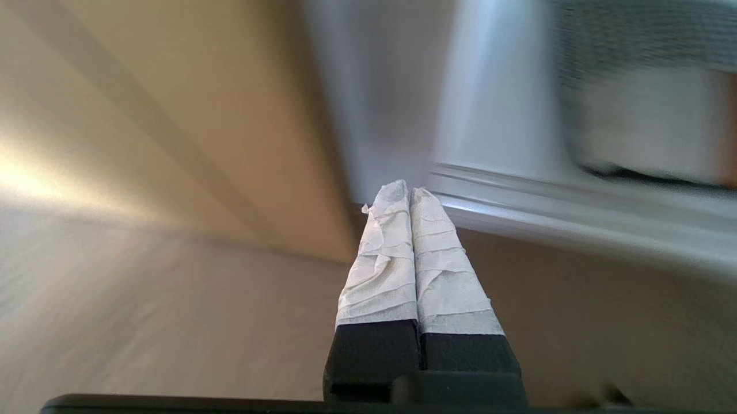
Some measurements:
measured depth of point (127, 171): 50.2 centimetres
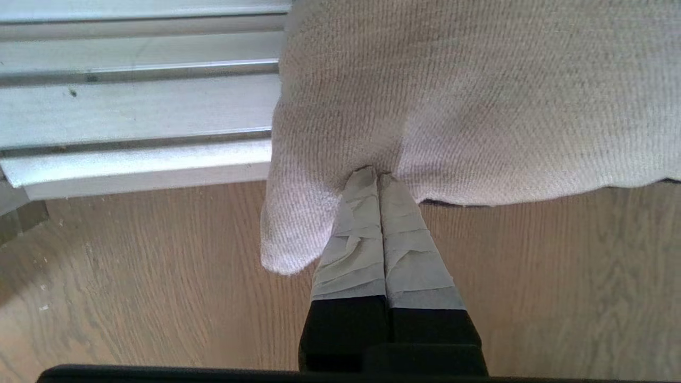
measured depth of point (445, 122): 13.5 centimetres
